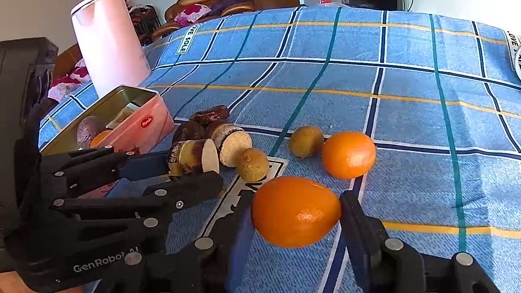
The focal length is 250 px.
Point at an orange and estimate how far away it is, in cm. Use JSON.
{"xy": [294, 212], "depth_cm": 9.9}
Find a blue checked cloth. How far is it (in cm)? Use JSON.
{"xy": [476, 172], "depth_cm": 15.5}
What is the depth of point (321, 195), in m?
0.105
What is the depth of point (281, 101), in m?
0.275
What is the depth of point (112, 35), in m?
0.337
